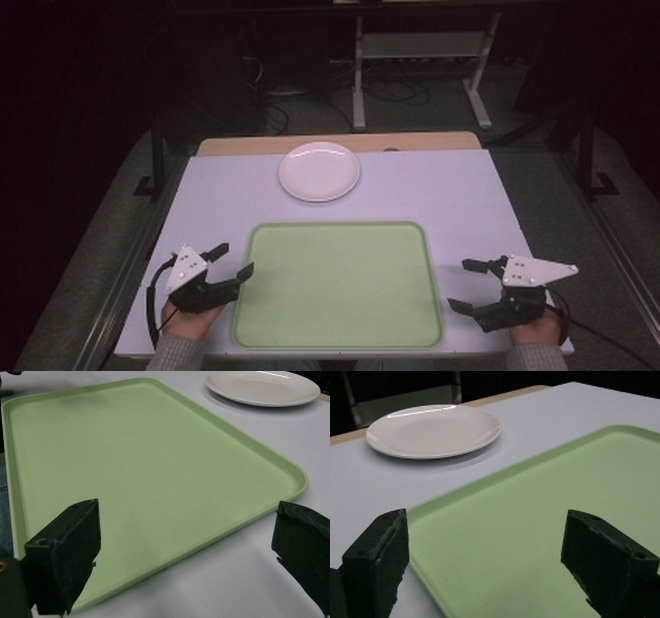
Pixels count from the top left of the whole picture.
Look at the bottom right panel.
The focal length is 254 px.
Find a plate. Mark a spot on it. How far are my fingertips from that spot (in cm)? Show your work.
Where the fingertips would meet: pixel (485, 527), depth ≈ 11.4 cm
Plate: pixel (434, 428), depth ≈ 42.2 cm
Forward = object depth - fingertip depth = 42.2 - 11.4 = 30.8 cm
Right of the fingertips ≈ -5.9 cm
Down from the fingertips ≈ -14.5 cm
Distance = √(forward² + right² + down²) = √(30.8² + (-5.9)² + (-14.5)²) = 34.5 cm
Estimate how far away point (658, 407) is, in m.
0.47
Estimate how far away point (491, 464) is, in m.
0.33
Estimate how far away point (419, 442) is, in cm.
38.2
